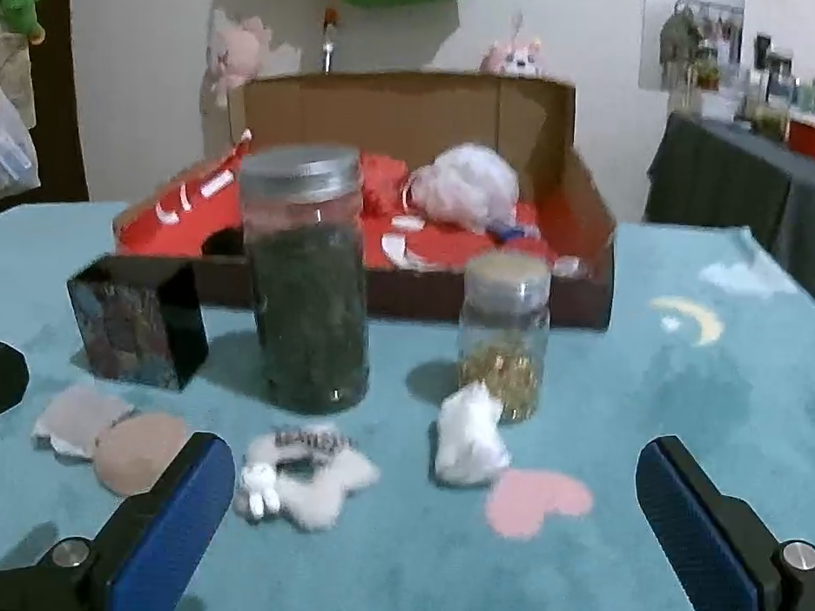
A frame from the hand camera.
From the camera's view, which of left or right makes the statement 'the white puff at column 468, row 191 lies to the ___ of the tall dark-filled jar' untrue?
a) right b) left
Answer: b) left
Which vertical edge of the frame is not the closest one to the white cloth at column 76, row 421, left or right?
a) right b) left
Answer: a) right
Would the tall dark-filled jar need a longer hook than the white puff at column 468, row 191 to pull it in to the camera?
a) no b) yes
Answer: a) no
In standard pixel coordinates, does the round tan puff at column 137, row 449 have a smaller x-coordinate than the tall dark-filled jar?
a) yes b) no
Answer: a) yes
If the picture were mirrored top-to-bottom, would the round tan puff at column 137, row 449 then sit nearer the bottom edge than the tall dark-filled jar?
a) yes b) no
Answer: b) no
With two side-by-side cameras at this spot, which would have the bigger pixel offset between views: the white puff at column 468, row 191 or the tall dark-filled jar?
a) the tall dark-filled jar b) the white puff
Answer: a) the tall dark-filled jar
